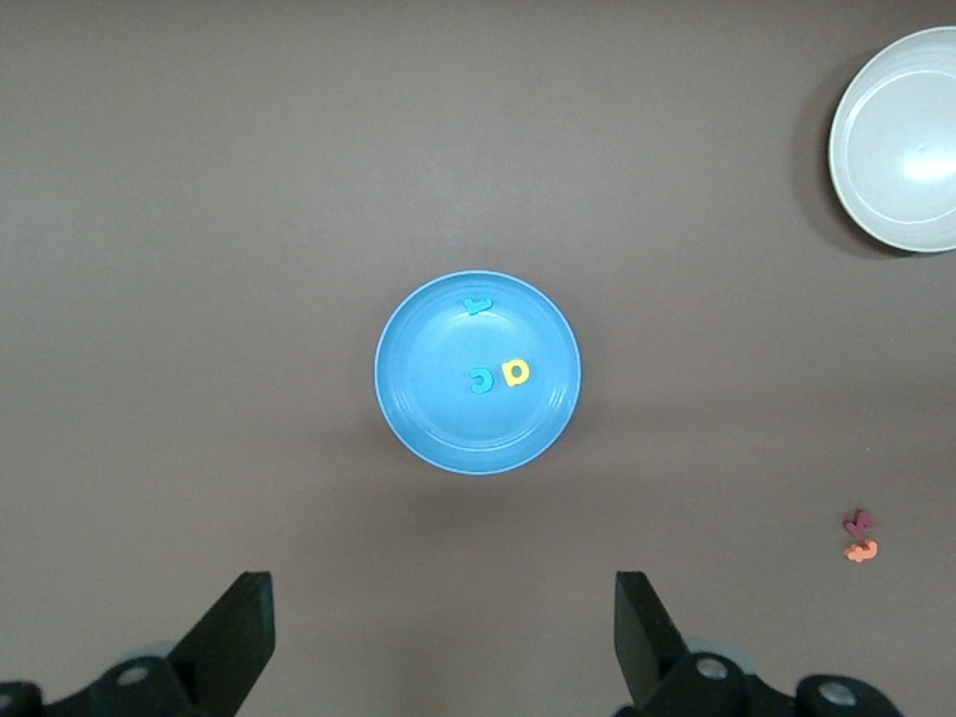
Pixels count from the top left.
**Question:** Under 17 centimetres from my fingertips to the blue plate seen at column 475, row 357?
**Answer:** No

